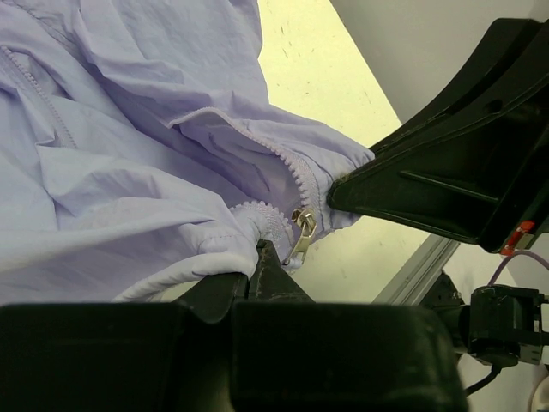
The zipper teeth at (268,209) lies at roughly 16.1cm from the camera.
The distance from the camera to point (84,174) is 25.5cm.
The depth of point (259,68) is 40.3cm.
Of point (163,63) and point (372,283), the lower depth value goes to point (163,63).
